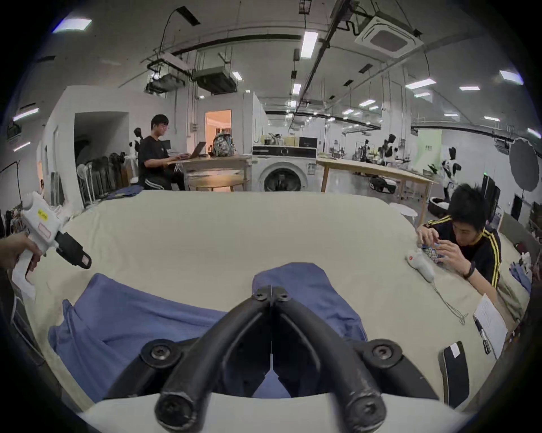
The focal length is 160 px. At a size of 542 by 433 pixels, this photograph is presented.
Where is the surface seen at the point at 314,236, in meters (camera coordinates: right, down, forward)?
(0.142, 0.066, 0.514)

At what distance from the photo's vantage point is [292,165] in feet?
4.55

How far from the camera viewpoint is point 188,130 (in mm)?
4998

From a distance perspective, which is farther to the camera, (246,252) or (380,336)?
(246,252)

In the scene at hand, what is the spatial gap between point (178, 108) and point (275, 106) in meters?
4.78

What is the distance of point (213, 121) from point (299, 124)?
4.16 meters

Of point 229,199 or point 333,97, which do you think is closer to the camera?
point 229,199

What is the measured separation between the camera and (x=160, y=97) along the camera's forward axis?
3.85 m

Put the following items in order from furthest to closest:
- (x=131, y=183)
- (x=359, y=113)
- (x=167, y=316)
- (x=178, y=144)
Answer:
1. (x=359, y=113)
2. (x=178, y=144)
3. (x=131, y=183)
4. (x=167, y=316)

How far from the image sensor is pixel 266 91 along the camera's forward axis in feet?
21.79

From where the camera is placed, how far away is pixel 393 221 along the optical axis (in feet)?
2.08

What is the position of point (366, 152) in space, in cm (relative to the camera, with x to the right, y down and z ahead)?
(380.2, -256.1, 535.7)

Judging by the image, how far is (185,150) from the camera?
515.7cm

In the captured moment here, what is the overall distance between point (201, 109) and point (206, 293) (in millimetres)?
7156

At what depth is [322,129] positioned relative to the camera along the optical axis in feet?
22.82

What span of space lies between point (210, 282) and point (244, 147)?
248.98 inches

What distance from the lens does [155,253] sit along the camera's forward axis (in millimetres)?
388

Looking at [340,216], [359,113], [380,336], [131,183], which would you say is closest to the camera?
[380,336]

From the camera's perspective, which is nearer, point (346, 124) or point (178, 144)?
point (178, 144)

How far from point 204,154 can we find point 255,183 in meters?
0.84

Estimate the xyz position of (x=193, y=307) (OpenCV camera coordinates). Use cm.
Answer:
(-15.0, 17.7, 25.6)

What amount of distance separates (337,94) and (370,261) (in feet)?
31.76

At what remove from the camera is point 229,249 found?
44.1cm
